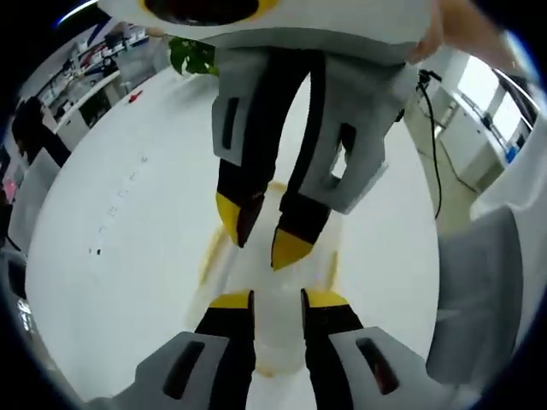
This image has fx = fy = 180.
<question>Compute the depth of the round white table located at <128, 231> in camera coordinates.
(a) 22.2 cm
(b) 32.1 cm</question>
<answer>(a) 22.2 cm</answer>
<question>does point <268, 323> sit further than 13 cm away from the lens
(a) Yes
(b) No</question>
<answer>(a) Yes</answer>
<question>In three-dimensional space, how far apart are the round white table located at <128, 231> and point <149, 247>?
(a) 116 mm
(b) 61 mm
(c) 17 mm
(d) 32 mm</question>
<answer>(b) 61 mm</answer>
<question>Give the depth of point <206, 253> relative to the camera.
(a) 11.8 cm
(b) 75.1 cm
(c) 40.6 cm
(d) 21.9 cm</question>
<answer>(d) 21.9 cm</answer>
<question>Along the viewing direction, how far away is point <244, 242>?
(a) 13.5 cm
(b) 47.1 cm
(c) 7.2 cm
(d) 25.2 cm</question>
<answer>(a) 13.5 cm</answer>
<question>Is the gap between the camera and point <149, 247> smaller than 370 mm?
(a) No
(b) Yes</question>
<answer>(b) Yes</answer>
